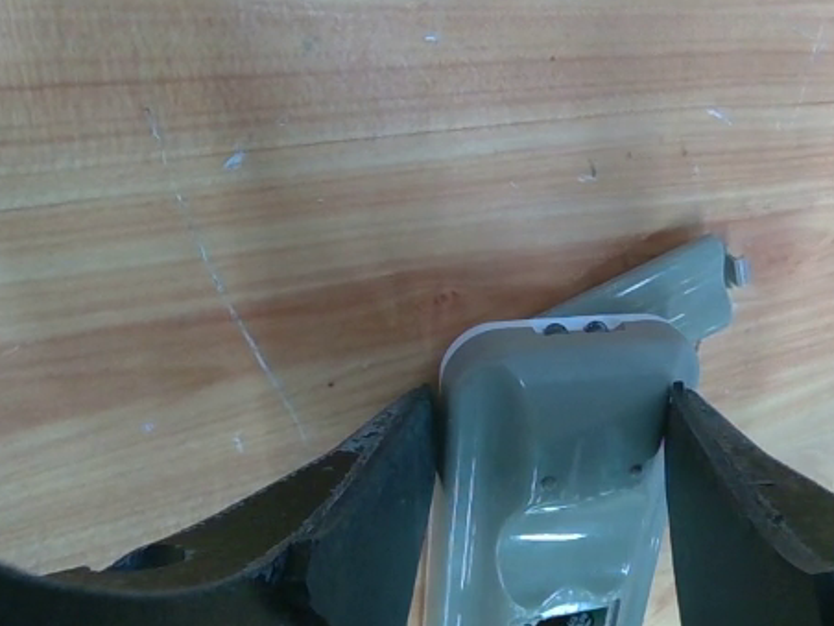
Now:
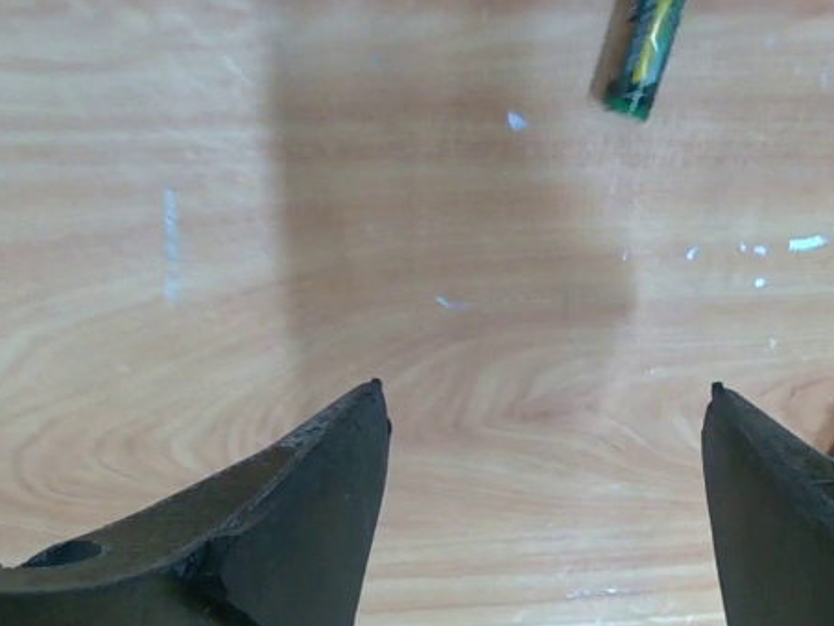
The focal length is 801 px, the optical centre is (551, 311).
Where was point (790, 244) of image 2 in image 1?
hidden
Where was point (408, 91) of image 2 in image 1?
out of view
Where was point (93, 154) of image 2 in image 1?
out of view
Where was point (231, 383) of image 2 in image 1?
out of view
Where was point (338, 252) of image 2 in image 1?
out of view
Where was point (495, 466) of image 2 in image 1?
out of view
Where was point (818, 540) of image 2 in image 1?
on the gripper
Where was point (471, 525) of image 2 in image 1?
out of view
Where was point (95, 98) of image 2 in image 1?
out of view
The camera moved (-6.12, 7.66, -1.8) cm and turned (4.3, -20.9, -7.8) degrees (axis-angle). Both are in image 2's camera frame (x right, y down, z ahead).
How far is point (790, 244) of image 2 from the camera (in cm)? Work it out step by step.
Same point in image 1: hidden, so can't triangulate
Depth by eye ≈ 17.6 cm
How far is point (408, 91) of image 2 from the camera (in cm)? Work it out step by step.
Same point in image 1: out of view, so can't triangulate
Depth by eye ≈ 15.0 cm
